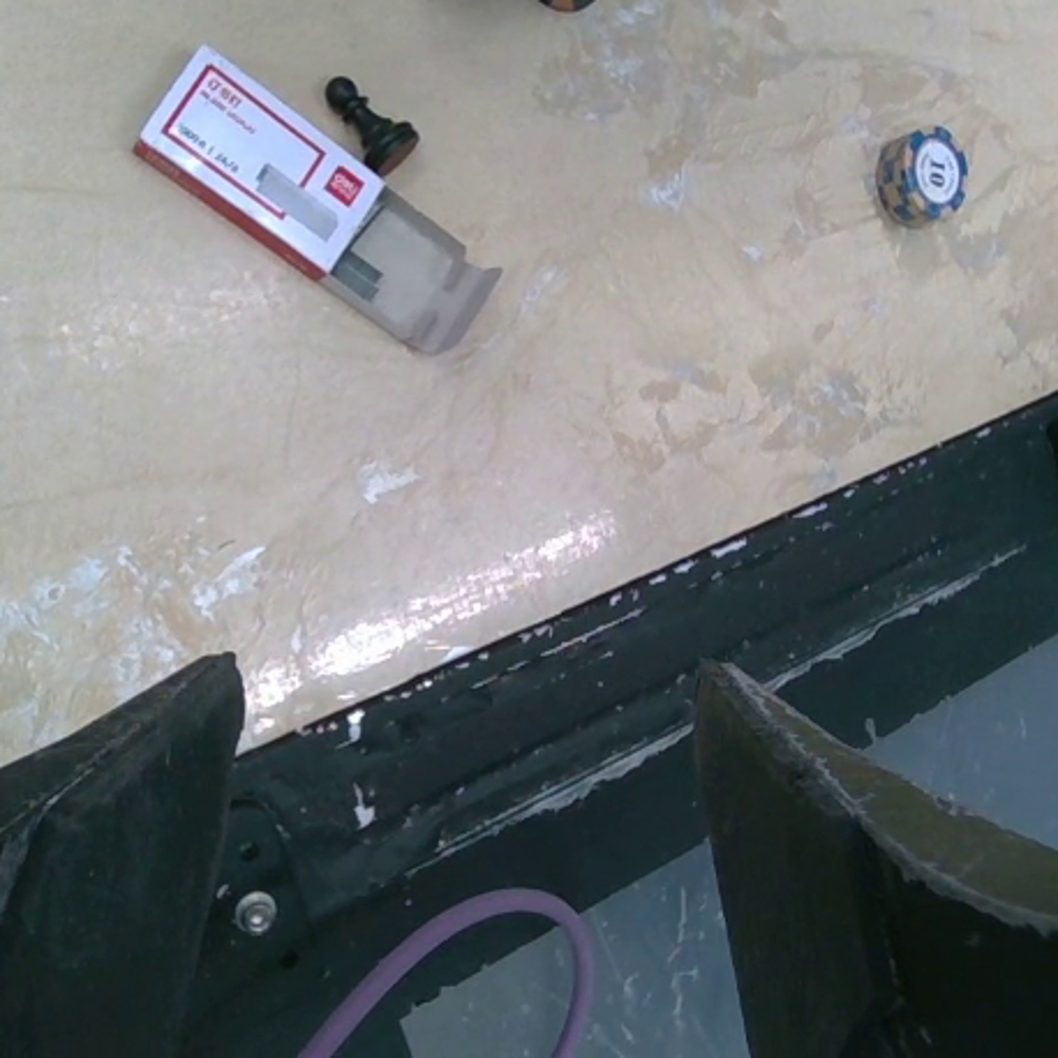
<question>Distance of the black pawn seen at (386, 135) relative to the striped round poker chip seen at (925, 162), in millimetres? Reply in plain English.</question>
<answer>The estimated distance from the black pawn seen at (386, 135) to the striped round poker chip seen at (925, 162) is 246 mm.</answer>
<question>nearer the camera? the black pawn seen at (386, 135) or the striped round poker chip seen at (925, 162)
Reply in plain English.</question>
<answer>In this photo, of the black pawn seen at (386, 135) and the striped round poker chip seen at (925, 162), the one closer to the camera is the black pawn.</answer>
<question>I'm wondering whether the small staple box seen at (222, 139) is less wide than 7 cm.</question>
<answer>yes</answer>
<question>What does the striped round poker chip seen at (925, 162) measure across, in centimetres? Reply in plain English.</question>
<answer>The striped round poker chip seen at (925, 162) has a width of 4.2 cm.</answer>
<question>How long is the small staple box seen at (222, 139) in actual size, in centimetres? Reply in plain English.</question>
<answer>The object referred to as the small staple box seen at (222, 139) is roughly 11.9 cm long.</answer>
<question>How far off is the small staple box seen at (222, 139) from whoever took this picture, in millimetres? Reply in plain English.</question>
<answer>The distance from the camera to the small staple box seen at (222, 139) is 299 mm.</answer>
